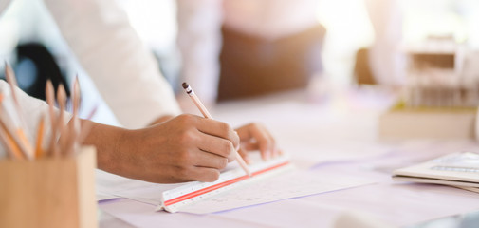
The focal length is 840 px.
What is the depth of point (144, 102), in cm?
140.5
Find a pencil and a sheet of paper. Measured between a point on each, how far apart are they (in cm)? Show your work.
Pencil: pixel (18, 110), depth ≈ 81.7 cm
Sheet of paper: pixel (276, 191), depth ≈ 105.9 cm
Difference across the image ≈ 28.0 cm
Depth difference = 105.9 − 81.7 = 24.2 cm
Total distance = √(difference across the image² + depth difference²) = √(28.0² + 24.2²) = 37.0 cm
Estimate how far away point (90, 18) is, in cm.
142.2
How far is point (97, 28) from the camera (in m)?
1.429
